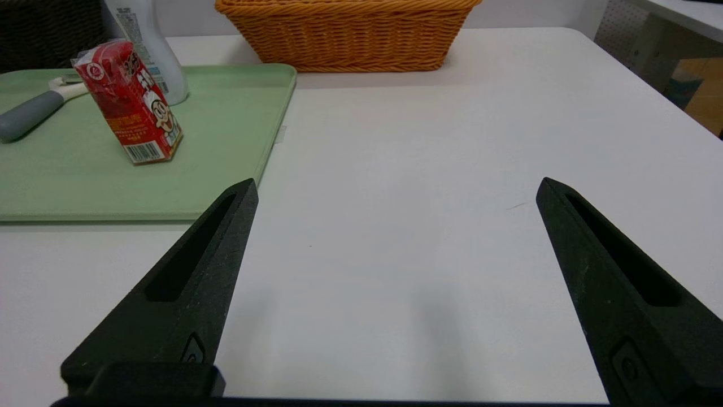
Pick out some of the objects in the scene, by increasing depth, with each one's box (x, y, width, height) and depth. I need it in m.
red juice box: [73, 41, 110, 123]; 0.287 m
green tray: [0, 64, 296, 158]; 0.321 m
white plastic bottle: [105, 0, 83, 105]; 0.340 m
gray handled peeler: [0, 74, 88, 69]; 0.351 m
orange wicker basket: [215, 0, 267, 72]; 0.413 m

